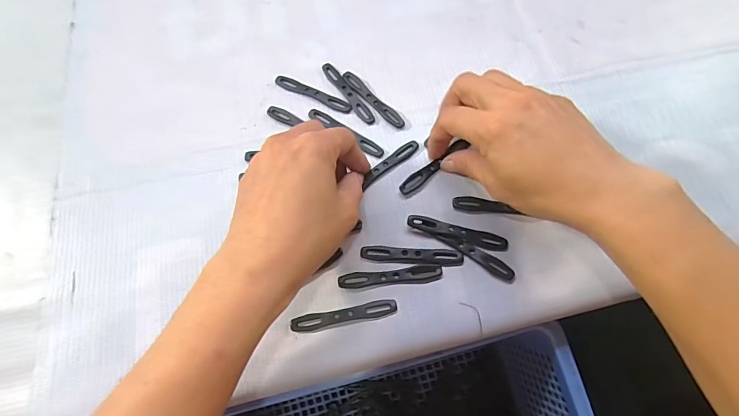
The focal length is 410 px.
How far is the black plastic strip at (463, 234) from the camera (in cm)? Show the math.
Endpoints: (407, 220), (508, 246)
Actual span ≈ 7.2 cm
Apparent span = √((508 - 407)² + (246 - 220)²) = 104 px
Depth = focal length × actual span / apparent span = 410 × 7.2 / 104 = 28.4 cm
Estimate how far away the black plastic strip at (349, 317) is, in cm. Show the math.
Endpoints: (289, 327), (397, 306)
Actual span ≈ 7.1 cm
Apparent span = √((397 - 289)² + (327 - 306)²) = 110 px
Depth = focal length × actual span / apparent span = 410 × 7.1 / 110 = 26.5 cm
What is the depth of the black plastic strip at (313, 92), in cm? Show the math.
Endpoints: (275, 78), (351, 110)
Actual span ≈ 6.7 cm
Apparent span = √((351 - 275)² + (110 - 78)²) = 82 px
Depth = focal length × actual span / apparent span = 410 × 6.7 / 82 = 33.5 cm
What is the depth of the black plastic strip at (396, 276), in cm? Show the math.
Endpoints: (338, 281), (442, 273)
Actual span ≈ 7.0 cm
Apparent span = √((442 - 338)² + (281 - 273)²) = 104 px
Depth = focal length × actual span / apparent span = 410 × 7.0 / 104 = 27.6 cm
